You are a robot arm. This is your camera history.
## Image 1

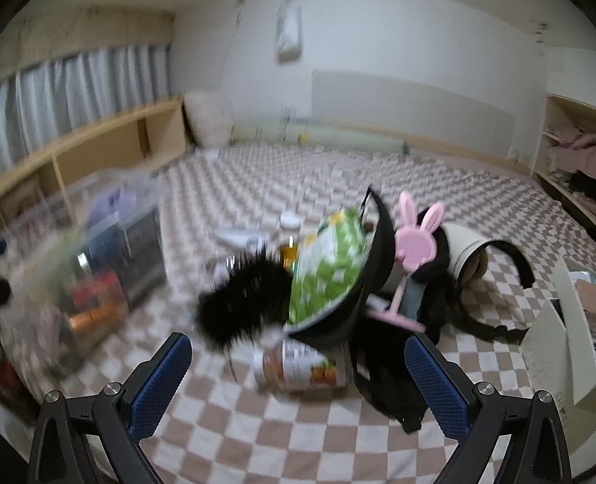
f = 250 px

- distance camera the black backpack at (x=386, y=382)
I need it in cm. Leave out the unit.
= 27
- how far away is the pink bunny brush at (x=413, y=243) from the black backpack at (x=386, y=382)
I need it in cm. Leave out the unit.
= 20
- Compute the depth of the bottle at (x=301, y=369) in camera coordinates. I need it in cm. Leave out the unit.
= 25
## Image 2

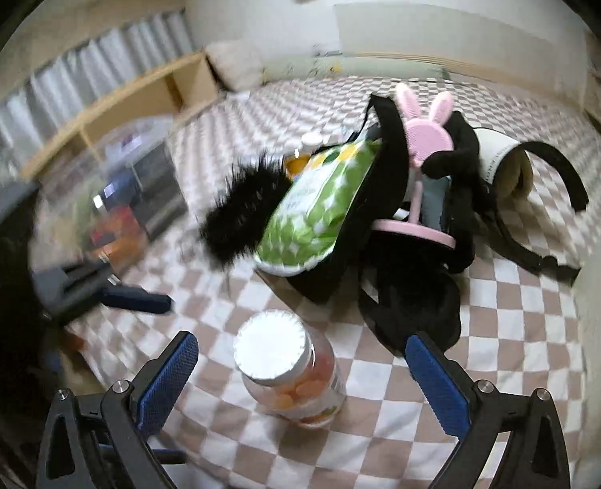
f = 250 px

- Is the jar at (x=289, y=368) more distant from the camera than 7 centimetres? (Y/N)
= Y
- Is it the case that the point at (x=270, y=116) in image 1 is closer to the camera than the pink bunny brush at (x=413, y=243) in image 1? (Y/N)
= N
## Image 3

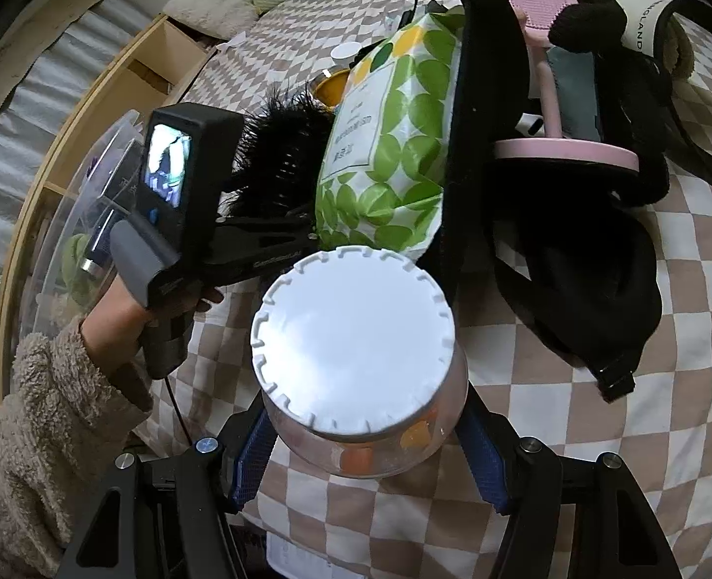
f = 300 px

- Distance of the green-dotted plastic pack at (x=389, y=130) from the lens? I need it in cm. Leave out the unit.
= 14
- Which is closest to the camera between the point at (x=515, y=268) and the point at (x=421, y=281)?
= point at (x=421, y=281)
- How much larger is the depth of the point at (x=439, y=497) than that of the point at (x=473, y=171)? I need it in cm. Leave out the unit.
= 4
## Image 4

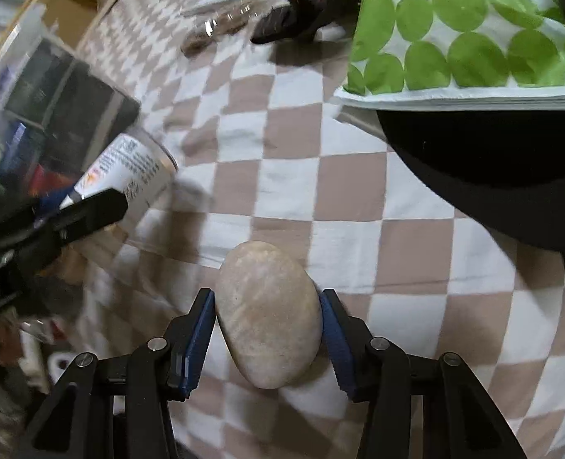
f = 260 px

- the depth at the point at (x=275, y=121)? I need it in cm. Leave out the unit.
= 16
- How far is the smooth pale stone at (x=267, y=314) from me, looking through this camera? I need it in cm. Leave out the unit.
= 10
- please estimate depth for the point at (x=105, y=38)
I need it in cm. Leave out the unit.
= 38
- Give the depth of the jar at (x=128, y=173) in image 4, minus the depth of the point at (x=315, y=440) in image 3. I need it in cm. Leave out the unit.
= 4
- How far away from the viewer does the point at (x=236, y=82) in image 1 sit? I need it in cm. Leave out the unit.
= 117
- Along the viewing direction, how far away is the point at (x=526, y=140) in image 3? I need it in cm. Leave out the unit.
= 12
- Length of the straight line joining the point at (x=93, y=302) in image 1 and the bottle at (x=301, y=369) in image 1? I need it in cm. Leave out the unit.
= 34
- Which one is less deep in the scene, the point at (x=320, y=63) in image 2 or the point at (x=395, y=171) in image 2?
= point at (x=395, y=171) in image 2
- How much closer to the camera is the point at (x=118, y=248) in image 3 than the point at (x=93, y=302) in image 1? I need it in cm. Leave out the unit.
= 13
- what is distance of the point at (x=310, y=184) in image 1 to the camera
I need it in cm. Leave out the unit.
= 82
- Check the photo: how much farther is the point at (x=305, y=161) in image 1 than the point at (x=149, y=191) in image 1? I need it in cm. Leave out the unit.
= 65
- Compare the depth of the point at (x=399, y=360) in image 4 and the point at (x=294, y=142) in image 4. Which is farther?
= point at (x=294, y=142) in image 4
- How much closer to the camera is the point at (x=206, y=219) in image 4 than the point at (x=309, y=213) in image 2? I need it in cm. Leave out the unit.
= 6
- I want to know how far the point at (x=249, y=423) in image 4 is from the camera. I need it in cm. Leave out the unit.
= 14
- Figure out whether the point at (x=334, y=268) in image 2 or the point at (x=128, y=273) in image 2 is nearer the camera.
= point at (x=334, y=268) in image 2
